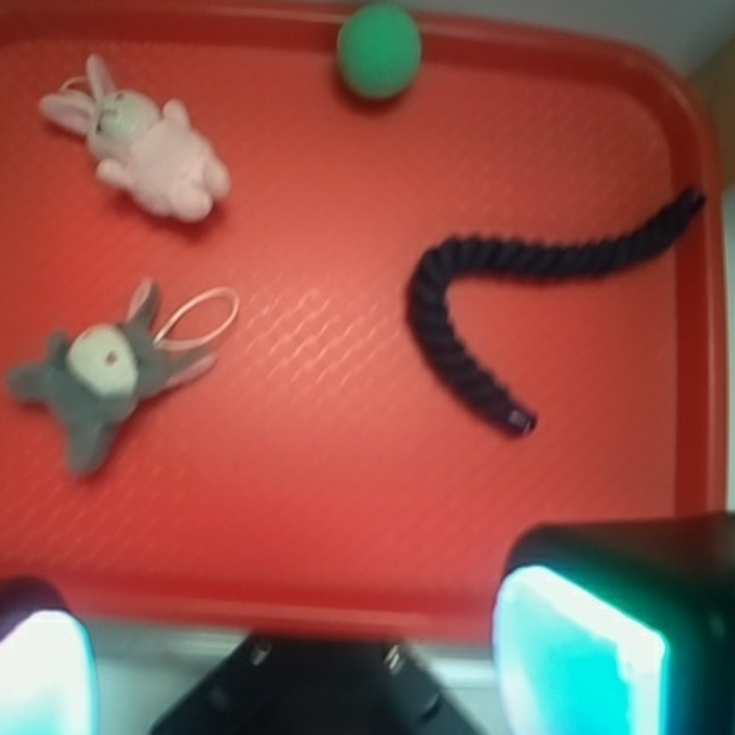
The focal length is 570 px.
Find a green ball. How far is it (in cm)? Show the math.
Position in the image: (379, 36)
Opposite edges: (338, 52), (420, 52)
Span in the image = 420 - 338 = 82 px
Actual span: about 3.8 cm
Distance = focal length * actual span / span in the image = 570 * 3.8 / 82 = 26.4 cm
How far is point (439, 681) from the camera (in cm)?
25.8
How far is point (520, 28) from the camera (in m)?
0.27
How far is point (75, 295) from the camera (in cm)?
26.9
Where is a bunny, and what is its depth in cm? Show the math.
Position in the image: (154, 157)
Opposite edges: (99, 179), (183, 104)
Span in the image = sqrt((183 - 99)^2 + (179 - 104)^2) = 113 px
Actual span: about 5.2 cm
Distance = focal length * actual span / span in the image = 570 * 5.2 / 113 = 26.2 cm
